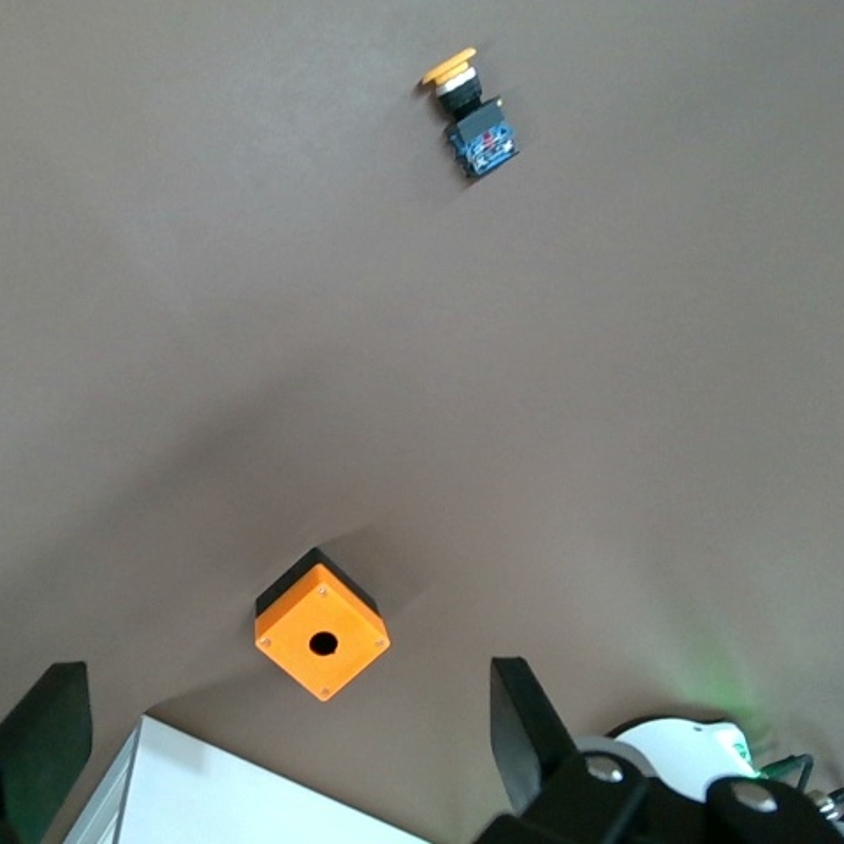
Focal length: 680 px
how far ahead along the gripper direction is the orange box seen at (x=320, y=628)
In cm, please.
33.1cm.
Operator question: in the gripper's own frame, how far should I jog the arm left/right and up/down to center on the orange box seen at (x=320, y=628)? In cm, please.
Right by 0.4cm, down by 13.2cm.
